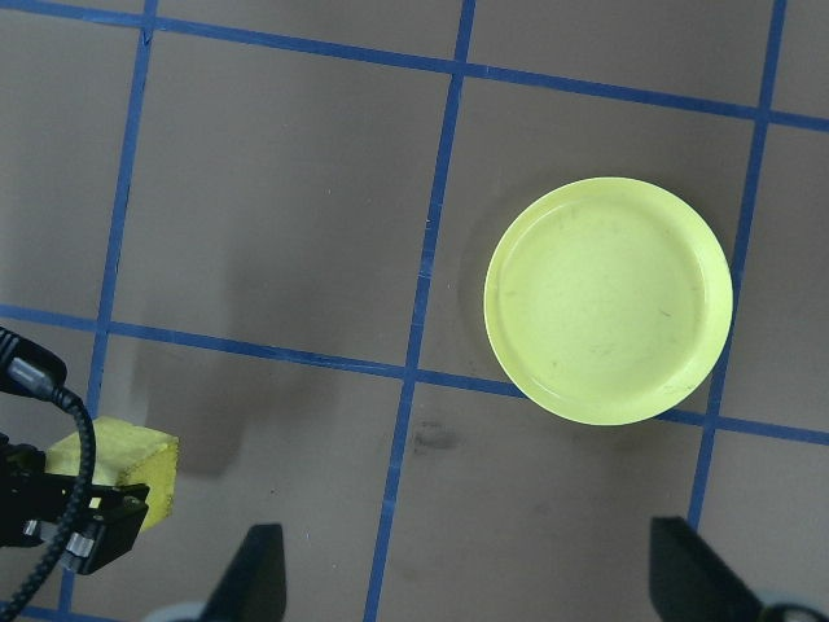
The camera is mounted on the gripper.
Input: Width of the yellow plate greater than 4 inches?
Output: yes
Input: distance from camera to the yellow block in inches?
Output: 14.9
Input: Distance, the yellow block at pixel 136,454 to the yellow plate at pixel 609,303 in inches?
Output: 13.7
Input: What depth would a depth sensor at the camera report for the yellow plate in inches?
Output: 18.1
